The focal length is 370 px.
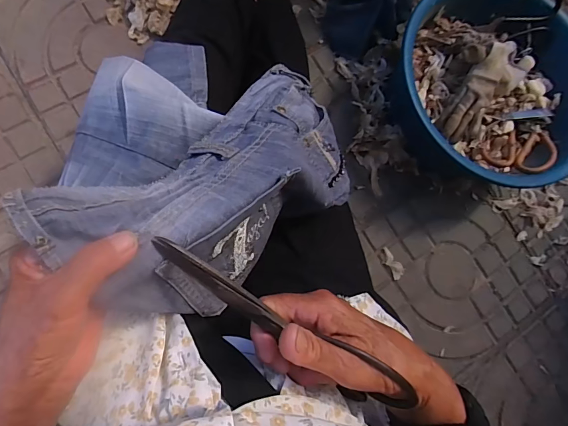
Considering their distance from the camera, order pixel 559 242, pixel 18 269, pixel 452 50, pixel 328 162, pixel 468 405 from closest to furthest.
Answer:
pixel 18 269 → pixel 468 405 → pixel 328 162 → pixel 452 50 → pixel 559 242

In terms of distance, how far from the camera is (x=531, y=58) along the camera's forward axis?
2.132 feet

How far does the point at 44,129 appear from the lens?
53.3cm

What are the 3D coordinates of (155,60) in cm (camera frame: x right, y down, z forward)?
(-14.0, -16.5, 38.5)

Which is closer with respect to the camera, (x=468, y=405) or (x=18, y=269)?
(x=18, y=269)

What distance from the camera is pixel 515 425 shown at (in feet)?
2.059

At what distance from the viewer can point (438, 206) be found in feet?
2.206

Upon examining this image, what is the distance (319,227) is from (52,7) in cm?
57.4

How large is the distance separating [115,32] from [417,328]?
69.5 centimetres

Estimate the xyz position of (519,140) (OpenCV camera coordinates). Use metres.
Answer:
(0.378, -0.118, 0.643)

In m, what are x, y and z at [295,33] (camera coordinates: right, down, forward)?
(0.014, -0.258, 0.533)

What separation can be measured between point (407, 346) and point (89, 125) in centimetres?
33.9

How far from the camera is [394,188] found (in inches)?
26.09

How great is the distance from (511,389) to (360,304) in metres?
0.446

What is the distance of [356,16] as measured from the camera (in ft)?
2.093

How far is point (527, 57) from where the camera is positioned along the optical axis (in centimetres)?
65.5

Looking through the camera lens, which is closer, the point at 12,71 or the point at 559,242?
the point at 12,71

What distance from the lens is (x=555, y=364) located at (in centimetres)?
64.6

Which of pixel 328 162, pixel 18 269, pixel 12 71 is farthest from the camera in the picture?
pixel 12 71

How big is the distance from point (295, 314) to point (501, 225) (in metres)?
0.564

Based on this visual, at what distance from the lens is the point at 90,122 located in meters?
0.347

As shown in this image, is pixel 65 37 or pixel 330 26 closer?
pixel 65 37

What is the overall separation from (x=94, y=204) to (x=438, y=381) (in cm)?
25.3
